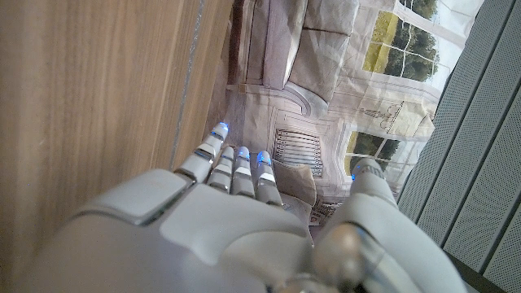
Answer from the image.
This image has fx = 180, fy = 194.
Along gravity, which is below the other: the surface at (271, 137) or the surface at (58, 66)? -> The surface at (58, 66).
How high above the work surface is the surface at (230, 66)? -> 0.039 m.
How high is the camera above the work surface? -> 0.131 m.
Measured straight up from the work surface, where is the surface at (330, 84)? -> 0.368 m.
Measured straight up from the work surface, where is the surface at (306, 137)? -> 0.340 m.
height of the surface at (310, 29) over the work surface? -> 0.248 m.
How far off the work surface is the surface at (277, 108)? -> 0.215 m.
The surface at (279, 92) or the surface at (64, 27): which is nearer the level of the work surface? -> The surface at (64, 27).
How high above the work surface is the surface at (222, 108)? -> 0.046 m.
